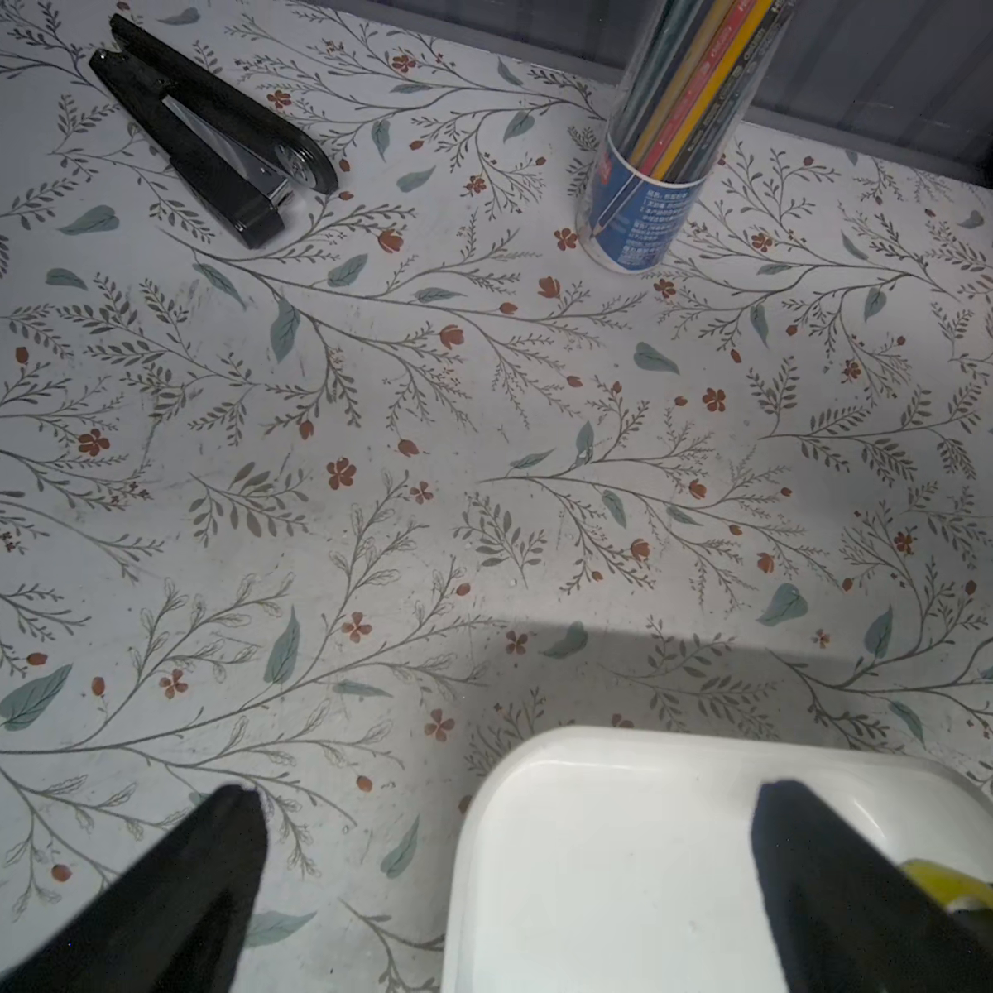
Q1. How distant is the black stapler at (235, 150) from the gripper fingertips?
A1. From the end effector fingertips to the black stapler at (235, 150) it is 37.5 cm.

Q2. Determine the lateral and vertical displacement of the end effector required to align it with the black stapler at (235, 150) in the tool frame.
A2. Aligning the claw with the black stapler at (235, 150) in the tool frame takes 15.9 cm left and 11.0 cm up.

